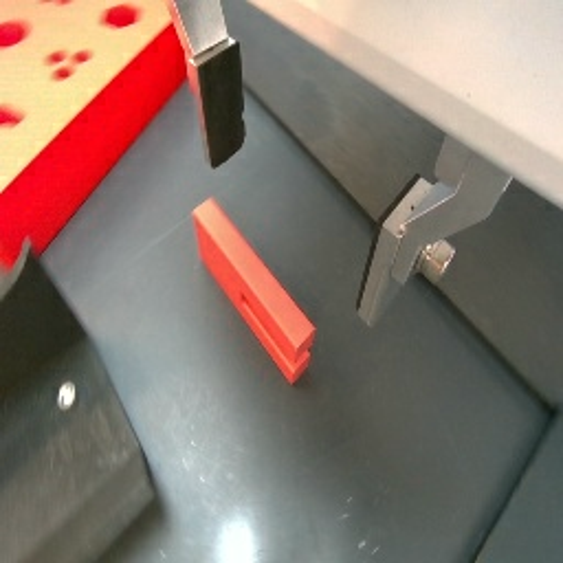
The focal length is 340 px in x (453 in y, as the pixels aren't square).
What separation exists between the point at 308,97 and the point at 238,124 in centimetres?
15.4

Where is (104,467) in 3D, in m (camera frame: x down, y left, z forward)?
(0.078, 0.095, 0.189)

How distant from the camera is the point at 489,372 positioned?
0.228m

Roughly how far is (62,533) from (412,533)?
0.597ft

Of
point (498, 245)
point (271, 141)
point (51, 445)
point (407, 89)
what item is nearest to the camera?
point (407, 89)

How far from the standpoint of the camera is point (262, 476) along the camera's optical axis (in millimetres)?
197

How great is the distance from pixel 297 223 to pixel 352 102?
3.44 inches

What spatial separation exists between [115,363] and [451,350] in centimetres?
22.6

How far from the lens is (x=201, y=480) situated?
0.195 meters

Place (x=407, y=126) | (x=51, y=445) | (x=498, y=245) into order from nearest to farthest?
1. (x=51, y=445)
2. (x=498, y=245)
3. (x=407, y=126)

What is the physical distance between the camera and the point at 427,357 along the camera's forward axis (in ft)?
0.759

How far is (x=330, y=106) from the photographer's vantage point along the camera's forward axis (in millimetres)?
291

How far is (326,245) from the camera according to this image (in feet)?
0.885

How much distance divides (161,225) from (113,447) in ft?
0.430

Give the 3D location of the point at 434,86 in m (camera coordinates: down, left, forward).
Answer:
(-0.027, -0.029, 0.063)

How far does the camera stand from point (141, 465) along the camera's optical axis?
176 mm

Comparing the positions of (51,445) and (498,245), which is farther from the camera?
(498,245)

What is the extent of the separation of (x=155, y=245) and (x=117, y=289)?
0.122 ft

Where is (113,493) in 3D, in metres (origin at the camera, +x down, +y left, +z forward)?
(0.080, 0.081, 0.170)

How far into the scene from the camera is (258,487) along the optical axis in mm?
194

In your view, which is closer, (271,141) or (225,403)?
(225,403)

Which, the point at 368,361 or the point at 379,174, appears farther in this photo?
the point at 379,174

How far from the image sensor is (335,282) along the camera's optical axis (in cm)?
25.5
